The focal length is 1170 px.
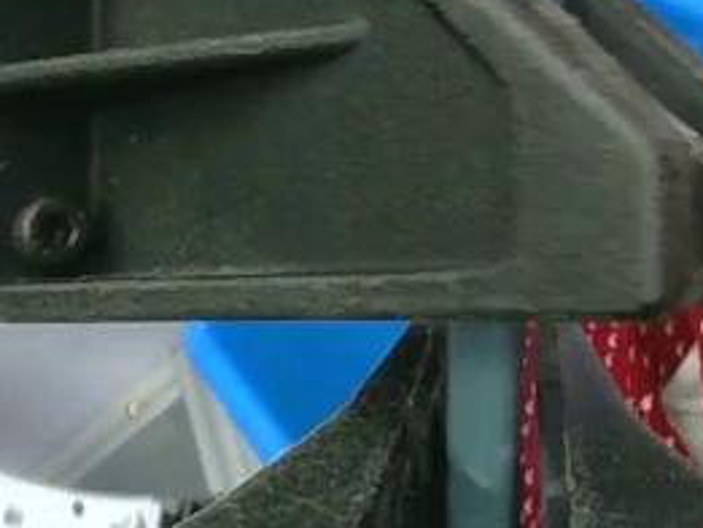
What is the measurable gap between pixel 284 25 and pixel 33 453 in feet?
2.672

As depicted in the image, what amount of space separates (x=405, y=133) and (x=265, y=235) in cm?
2.0

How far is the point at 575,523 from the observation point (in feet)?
0.272

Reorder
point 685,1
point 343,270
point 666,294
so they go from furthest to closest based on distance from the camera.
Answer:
point 685,1 → point 343,270 → point 666,294

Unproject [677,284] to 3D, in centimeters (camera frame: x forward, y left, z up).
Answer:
(8.1, -2.3, -0.1)

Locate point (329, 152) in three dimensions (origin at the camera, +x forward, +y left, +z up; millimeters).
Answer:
(104, 2, 10)

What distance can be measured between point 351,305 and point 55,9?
0.054m

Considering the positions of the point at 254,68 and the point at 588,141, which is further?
the point at 254,68

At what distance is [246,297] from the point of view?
0.348 ft

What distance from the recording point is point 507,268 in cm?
8.9

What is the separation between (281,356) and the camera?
0.673 m

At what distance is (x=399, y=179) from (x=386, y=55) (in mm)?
11

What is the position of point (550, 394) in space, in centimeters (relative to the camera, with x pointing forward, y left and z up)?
(11.3, -1.9, -1.3)

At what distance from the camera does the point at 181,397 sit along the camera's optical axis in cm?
83.9

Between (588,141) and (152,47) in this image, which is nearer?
(588,141)

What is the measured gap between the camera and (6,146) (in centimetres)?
12.8

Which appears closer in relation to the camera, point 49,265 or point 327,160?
point 327,160

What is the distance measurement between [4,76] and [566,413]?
0.213 ft

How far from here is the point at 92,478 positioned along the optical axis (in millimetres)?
854

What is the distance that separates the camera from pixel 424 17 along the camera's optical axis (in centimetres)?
9.5

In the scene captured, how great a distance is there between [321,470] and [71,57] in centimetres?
5.0

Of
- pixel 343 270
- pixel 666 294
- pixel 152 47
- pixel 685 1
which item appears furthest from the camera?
pixel 685 1

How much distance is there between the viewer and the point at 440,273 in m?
0.094
